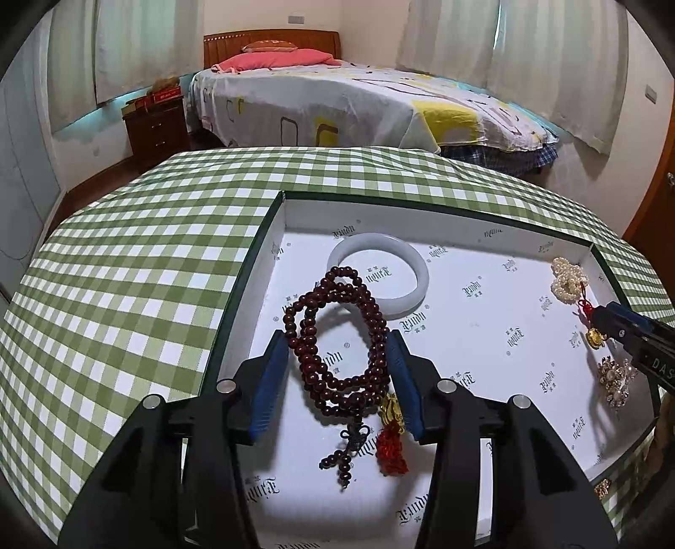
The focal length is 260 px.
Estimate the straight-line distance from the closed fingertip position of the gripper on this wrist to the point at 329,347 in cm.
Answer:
1.0

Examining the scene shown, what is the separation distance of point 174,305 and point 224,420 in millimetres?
118

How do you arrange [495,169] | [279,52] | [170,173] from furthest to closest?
1. [279,52]
2. [495,169]
3. [170,173]

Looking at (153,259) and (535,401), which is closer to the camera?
(535,401)

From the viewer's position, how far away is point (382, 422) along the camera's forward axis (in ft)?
0.356

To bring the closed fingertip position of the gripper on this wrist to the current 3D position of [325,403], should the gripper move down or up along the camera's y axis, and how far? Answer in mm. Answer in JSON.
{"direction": "down", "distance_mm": 27}

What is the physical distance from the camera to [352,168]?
276mm

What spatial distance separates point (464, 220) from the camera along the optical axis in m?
0.186

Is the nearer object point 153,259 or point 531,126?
point 153,259

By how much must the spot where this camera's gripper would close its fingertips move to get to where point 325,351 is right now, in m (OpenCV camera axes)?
(-0.007, 0.007, 0.005)

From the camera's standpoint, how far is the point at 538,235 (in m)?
0.186

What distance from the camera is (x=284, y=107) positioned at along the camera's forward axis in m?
0.614

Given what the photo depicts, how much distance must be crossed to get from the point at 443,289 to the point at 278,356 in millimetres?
122

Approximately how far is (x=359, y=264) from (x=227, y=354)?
10.9cm

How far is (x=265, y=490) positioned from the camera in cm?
8.3

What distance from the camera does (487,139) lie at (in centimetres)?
52.7

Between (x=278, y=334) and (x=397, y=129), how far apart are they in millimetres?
414

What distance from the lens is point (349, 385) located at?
0.386ft

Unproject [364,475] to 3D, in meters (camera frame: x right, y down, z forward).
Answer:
(0.012, 0.092, 0.092)

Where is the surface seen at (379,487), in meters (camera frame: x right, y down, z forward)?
(0.019, 0.098, 0.087)

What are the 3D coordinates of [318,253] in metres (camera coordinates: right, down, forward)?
(-0.014, -0.014, 0.186)

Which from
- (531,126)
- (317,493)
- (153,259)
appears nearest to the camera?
(317,493)

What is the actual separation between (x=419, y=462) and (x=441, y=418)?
58mm

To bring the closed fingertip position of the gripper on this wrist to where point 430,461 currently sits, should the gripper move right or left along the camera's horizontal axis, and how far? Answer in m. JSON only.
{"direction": "right", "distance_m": 0.045}

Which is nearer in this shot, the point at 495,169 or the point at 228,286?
the point at 228,286

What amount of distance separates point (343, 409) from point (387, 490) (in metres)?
0.047

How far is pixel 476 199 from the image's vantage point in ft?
0.835
